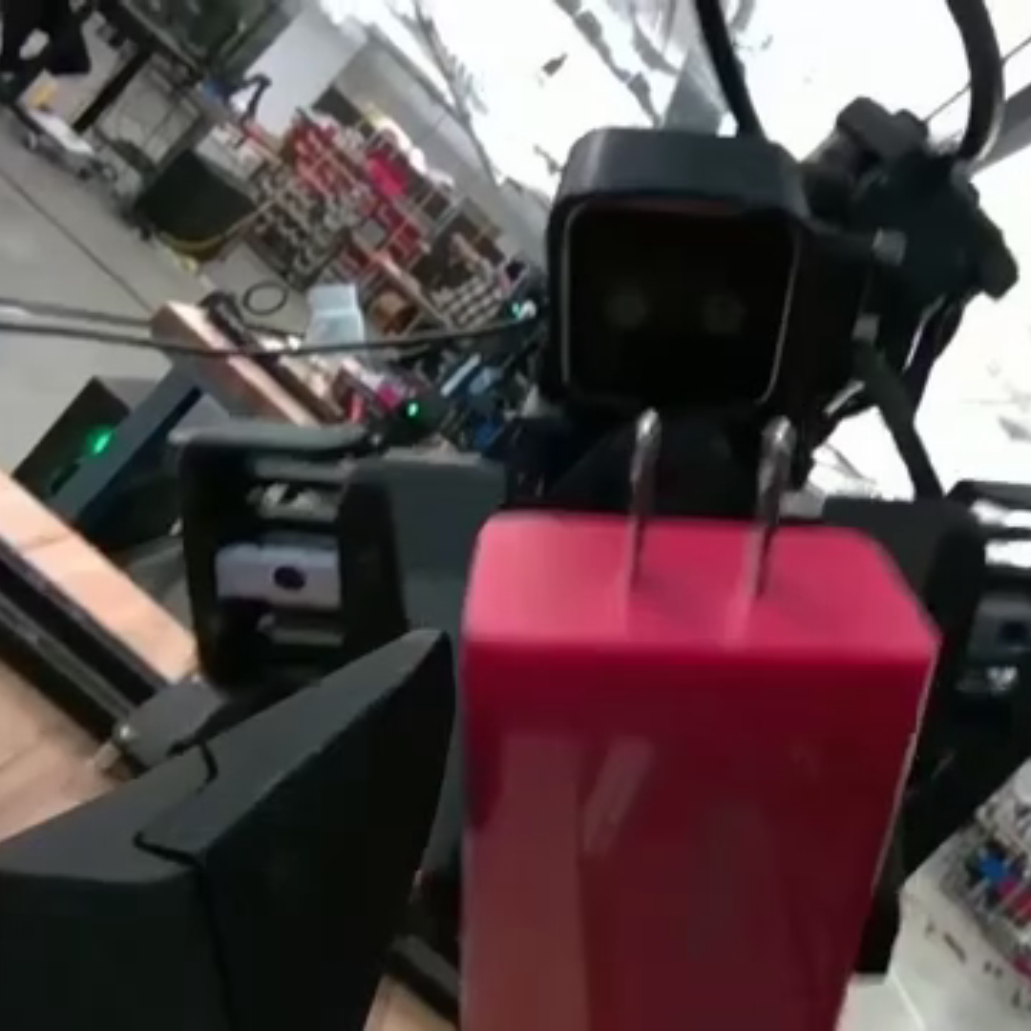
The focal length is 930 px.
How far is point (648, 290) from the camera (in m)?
0.174
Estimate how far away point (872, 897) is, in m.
0.097
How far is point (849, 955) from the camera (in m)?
0.100
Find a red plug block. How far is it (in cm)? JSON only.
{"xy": [694, 705], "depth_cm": 8.5}
